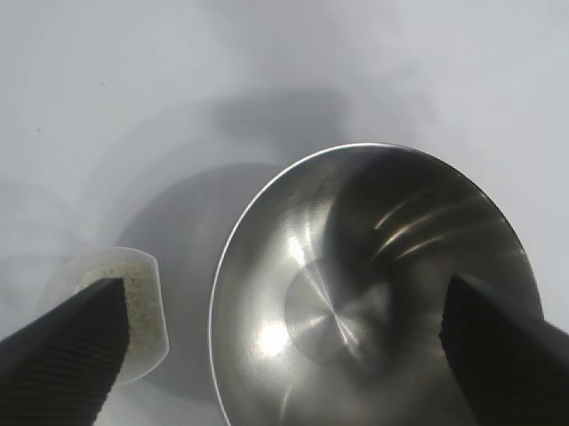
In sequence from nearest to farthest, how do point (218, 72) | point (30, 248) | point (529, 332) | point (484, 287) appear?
point (529, 332) → point (484, 287) → point (30, 248) → point (218, 72)

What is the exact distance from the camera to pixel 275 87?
15.14 inches

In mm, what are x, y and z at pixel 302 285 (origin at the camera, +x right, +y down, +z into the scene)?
(9, 64, 350)

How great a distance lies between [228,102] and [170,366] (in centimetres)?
20.3

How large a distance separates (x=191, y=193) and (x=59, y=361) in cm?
25.9

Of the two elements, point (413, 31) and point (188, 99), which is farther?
point (413, 31)

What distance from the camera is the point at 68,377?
9.4cm

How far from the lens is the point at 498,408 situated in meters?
0.097

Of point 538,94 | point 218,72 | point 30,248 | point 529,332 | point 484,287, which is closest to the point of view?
point 529,332

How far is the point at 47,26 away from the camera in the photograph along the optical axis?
34.4 centimetres

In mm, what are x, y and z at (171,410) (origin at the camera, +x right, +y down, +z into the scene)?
(-80, 141, 312)

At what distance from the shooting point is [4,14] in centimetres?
33.7

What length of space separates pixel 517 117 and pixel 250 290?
1.029ft

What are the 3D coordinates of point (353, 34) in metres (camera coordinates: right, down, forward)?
(0.057, -0.152, 0.419)

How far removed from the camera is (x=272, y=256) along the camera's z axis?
34.4 centimetres

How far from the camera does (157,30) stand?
1.204 ft

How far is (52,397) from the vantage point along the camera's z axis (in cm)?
8.8

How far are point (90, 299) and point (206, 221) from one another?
241mm

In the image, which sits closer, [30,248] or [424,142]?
[30,248]

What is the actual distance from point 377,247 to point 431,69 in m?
0.192

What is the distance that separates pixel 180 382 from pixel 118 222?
0.119m

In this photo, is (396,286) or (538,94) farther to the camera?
(538,94)

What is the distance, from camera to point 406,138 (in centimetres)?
40.6
